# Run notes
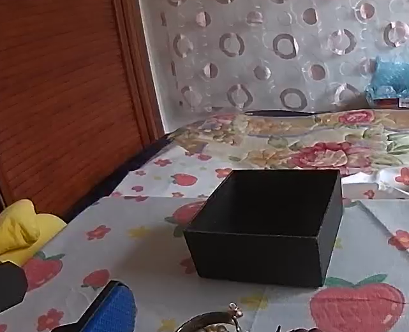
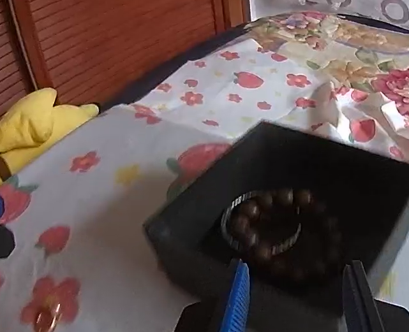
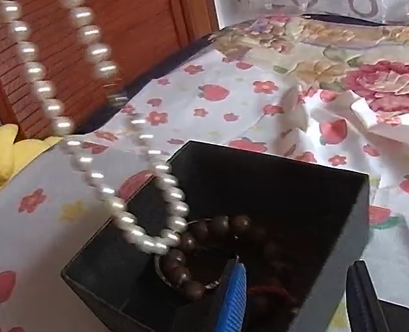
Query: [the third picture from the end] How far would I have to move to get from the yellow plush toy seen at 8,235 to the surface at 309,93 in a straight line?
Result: 1873 mm
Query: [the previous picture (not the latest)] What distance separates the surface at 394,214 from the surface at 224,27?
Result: 1243 mm
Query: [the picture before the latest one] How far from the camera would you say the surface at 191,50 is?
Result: 1176 mm
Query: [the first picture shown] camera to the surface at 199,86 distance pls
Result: 2441 mm
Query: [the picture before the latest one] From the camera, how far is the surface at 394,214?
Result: 236 mm
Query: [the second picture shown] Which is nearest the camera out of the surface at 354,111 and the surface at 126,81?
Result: The surface at 354,111
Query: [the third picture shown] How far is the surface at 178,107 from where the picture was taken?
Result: 922 mm
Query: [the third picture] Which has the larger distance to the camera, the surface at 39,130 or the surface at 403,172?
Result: The surface at 39,130
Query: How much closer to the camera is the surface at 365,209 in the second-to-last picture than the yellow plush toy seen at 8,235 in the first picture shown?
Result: 430 mm
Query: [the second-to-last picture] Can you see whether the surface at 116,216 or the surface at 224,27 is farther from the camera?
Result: The surface at 224,27
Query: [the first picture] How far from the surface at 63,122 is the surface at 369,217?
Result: 1005 mm
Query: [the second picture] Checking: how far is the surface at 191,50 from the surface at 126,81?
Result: 226 mm
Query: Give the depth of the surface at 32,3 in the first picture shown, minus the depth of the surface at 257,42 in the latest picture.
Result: -191 mm
